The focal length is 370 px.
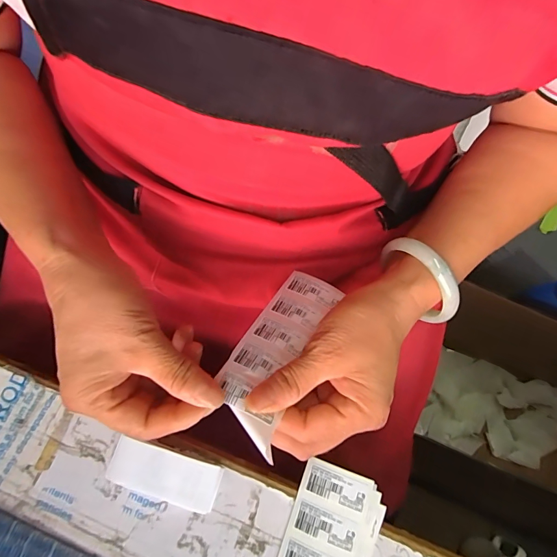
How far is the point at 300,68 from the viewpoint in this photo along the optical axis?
185 millimetres

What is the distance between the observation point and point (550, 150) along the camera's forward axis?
0.906 ft

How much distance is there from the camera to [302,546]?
0.261m

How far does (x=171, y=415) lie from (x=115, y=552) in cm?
13.1

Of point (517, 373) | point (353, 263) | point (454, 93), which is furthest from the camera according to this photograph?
point (517, 373)

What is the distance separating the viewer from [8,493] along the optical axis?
274 millimetres

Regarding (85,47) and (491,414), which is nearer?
(85,47)

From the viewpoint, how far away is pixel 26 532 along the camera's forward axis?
266 mm

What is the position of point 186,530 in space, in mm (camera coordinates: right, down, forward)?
(-67, 183, 269)

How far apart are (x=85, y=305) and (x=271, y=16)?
0.174 meters

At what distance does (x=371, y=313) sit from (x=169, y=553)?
224mm

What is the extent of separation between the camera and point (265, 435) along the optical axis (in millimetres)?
216

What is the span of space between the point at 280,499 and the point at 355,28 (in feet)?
0.982

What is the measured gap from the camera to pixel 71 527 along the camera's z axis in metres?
0.268

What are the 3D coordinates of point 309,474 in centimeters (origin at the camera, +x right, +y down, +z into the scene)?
(2.3, 14.7, 27.7)

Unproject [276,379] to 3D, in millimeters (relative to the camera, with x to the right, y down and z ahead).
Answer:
(-1, 62, 226)

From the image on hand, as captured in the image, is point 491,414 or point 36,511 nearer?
point 36,511

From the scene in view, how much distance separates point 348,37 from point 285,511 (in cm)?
30.1

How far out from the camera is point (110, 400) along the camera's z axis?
0.215 meters

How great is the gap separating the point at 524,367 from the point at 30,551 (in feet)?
3.474

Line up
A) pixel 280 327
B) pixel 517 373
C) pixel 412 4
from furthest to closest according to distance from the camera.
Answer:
pixel 517 373, pixel 280 327, pixel 412 4

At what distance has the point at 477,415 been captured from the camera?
96.8 cm

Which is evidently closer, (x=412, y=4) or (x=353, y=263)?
(x=412, y=4)
